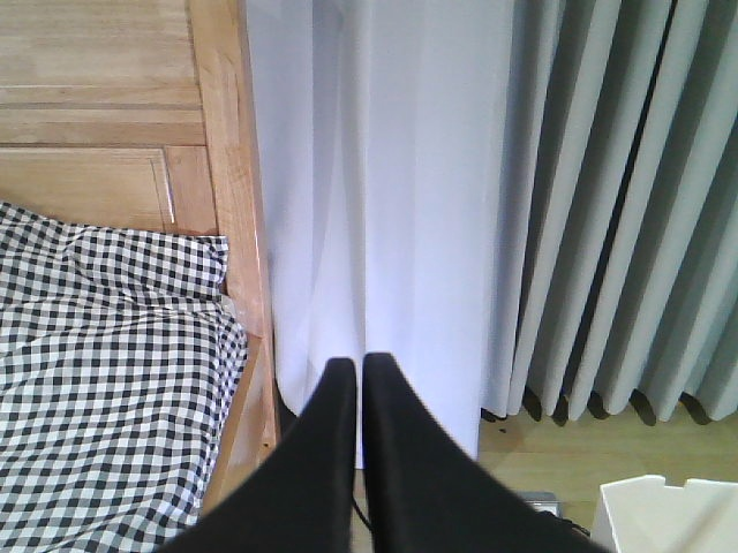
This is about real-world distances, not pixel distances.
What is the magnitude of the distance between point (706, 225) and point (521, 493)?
25.98 inches

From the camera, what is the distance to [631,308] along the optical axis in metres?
1.221

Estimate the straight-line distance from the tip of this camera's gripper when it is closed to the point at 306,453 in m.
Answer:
0.040

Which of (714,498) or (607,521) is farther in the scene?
(714,498)

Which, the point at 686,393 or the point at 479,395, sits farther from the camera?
the point at 686,393

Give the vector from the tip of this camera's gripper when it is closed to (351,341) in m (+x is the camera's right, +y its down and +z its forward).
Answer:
(-0.011, 0.132, 0.927)

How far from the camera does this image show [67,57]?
78.0cm

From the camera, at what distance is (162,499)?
1.901 ft

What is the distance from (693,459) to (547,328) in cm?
43.7

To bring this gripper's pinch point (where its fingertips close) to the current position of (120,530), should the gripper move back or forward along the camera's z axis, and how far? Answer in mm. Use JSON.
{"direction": "forward", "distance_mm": 414}

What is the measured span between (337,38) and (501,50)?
24.9 cm

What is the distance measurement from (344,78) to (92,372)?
54.7 centimetres

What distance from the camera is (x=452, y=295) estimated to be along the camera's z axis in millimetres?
1032

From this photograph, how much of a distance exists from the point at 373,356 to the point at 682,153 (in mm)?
1126

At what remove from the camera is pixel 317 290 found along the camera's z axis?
3.415ft

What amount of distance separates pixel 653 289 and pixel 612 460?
1.301 ft

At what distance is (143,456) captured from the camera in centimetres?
62.1

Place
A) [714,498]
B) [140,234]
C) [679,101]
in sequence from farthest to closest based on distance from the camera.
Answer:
[679,101]
[140,234]
[714,498]

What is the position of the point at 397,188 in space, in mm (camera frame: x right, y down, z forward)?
(67, -108, 949)

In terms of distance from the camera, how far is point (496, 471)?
124.8cm

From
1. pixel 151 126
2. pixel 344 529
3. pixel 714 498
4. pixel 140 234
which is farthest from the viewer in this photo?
pixel 140 234

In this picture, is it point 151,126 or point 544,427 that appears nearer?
point 151,126

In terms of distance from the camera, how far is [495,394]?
1.298 meters

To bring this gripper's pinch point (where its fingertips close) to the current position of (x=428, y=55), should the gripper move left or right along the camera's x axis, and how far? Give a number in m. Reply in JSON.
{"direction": "right", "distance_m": 0.110}

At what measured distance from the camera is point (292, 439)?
0.280ft

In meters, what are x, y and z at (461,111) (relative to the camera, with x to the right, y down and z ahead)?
(0.166, -0.226, 0.910)

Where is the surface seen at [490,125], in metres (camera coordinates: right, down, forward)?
(0.213, -0.205, 0.914)
